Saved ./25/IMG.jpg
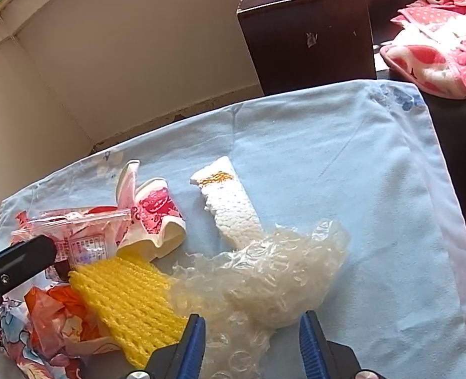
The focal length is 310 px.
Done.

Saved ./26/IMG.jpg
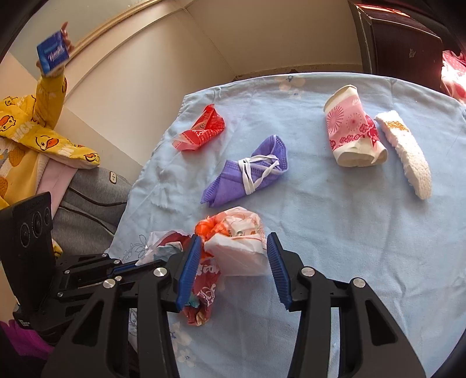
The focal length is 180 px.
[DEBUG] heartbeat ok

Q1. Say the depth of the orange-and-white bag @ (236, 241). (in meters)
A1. 0.116 metres

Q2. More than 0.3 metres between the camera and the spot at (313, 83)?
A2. No

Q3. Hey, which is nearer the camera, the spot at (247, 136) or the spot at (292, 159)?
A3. The spot at (292, 159)

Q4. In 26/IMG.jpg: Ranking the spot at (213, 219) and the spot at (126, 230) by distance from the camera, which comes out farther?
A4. The spot at (126, 230)

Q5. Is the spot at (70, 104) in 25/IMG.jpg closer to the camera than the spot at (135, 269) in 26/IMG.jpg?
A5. No

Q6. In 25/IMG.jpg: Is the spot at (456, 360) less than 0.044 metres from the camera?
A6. No

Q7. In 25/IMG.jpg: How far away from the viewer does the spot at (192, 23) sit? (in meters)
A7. 1.026 metres

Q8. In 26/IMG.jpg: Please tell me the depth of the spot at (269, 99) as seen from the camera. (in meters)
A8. 0.231 metres

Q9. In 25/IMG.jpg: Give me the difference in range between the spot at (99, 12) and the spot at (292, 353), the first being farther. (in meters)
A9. 0.817 metres

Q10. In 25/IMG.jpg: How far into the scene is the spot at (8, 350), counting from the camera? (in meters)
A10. 0.133 metres

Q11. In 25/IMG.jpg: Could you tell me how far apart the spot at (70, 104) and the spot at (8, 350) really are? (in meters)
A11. 1.352 metres

